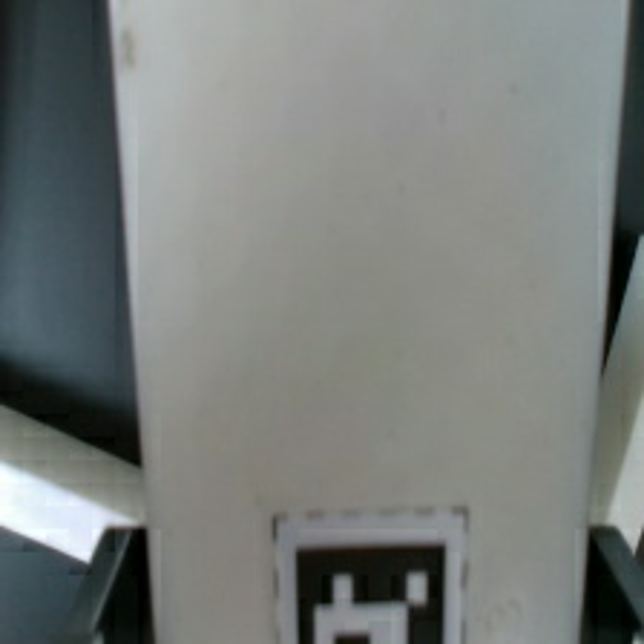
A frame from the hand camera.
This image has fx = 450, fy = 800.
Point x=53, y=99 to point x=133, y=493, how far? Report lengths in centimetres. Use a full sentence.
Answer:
A string stretched from point x=53, y=99 to point x=133, y=493 would measure 12.1 centimetres.
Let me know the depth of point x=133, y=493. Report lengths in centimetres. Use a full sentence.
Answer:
Point x=133, y=493 has a depth from the camera of 24.5 centimetres.
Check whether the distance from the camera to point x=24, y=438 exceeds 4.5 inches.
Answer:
yes
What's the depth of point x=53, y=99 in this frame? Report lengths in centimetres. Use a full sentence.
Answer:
From the viewpoint of this photo, point x=53, y=99 is 23.0 centimetres away.
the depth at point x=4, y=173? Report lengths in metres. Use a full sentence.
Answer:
The estimated depth of point x=4, y=173 from the camera is 0.234 metres.
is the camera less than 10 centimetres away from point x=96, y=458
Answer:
no
